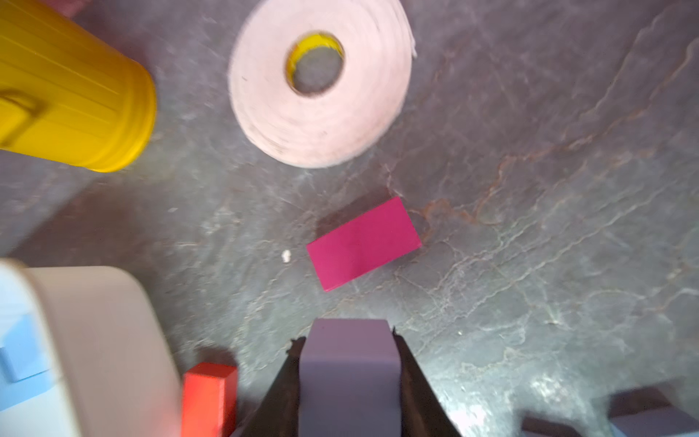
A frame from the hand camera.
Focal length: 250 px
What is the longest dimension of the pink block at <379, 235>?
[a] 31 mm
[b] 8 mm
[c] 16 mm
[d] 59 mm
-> d
